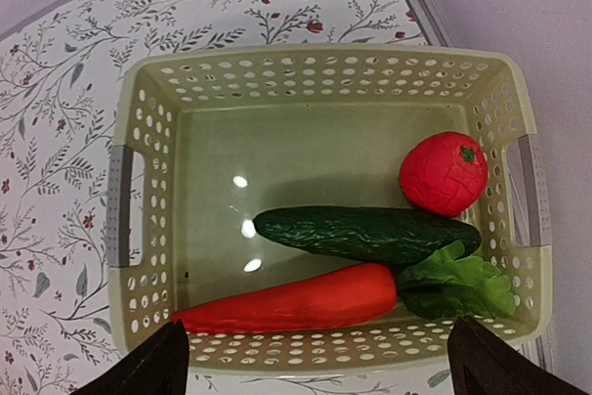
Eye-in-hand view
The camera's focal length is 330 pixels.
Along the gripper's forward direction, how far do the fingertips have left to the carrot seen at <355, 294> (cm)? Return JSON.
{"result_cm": 9.7}
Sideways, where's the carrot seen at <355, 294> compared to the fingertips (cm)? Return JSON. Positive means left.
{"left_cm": -2.7}
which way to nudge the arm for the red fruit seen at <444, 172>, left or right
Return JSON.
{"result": "right"}
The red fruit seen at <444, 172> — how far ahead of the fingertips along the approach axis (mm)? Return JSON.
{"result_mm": 130}
